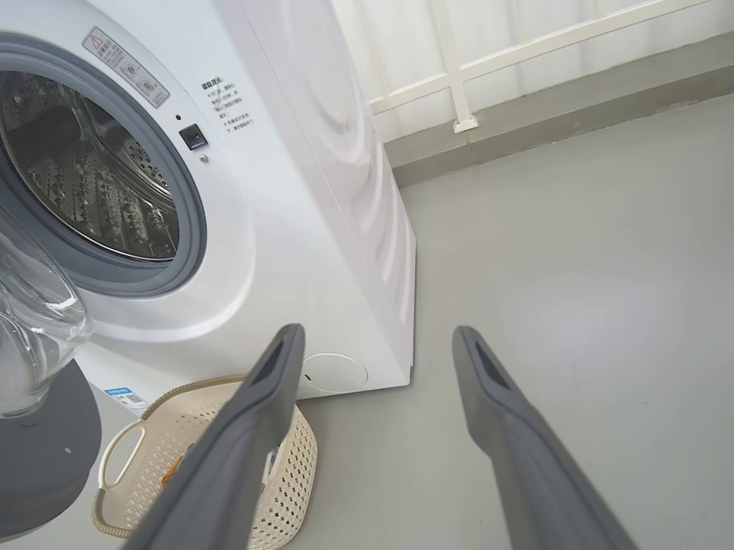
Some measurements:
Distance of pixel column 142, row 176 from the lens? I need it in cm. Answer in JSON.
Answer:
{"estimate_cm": 63.8}
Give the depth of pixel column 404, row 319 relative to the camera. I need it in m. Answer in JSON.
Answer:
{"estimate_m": 0.630}
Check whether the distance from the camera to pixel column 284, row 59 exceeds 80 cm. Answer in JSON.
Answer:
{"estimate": false}
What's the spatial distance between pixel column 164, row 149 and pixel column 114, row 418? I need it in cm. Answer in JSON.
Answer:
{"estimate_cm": 72.0}
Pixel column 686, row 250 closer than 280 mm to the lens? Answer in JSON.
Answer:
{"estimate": false}
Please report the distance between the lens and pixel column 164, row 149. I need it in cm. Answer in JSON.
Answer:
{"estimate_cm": 38.1}
